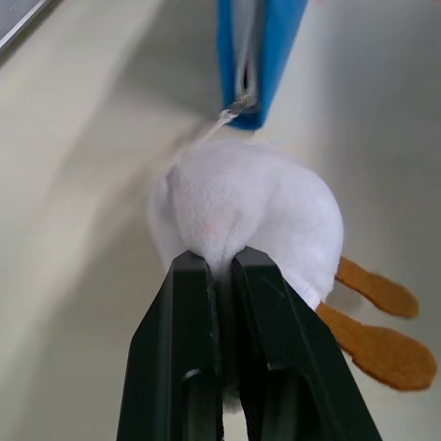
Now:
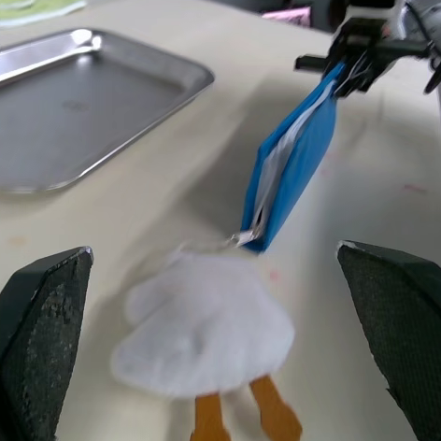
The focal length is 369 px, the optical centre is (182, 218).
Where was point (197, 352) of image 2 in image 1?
hidden
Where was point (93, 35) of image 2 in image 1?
out of view
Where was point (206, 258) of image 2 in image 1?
[178, 157]
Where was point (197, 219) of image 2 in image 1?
[157, 104]
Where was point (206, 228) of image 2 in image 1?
[172, 114]
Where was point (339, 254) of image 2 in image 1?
on the gripper
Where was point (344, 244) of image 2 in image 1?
on the gripper
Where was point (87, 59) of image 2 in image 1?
out of view
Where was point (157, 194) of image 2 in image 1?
[95, 82]
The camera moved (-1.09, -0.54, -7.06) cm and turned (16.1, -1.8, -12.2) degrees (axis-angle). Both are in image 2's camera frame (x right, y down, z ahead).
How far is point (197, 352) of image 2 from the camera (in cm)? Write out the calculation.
Same point in image 1: hidden, so can't triangulate
Depth by eye ≈ 19.5 cm
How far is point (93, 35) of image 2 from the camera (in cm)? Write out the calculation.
Same point in image 1: out of view, so can't triangulate
Depth by eye ≈ 48.4 cm
